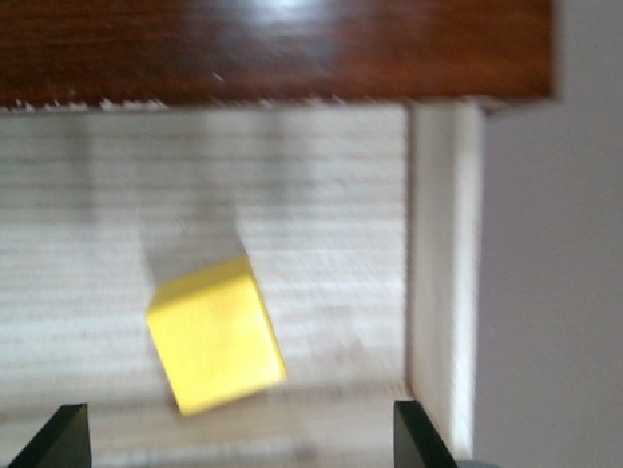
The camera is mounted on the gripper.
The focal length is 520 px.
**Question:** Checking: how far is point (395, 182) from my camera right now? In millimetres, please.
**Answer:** Around 271 mm.

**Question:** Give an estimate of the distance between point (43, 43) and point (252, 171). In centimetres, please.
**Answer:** Around 11.9 cm.

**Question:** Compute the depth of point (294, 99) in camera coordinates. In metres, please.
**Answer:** Roughly 0.173 m.

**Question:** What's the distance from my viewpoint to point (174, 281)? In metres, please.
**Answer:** Point (174, 281) sits about 0.258 m away.

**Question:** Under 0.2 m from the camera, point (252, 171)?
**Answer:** no

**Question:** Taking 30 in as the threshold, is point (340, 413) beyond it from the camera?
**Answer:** no

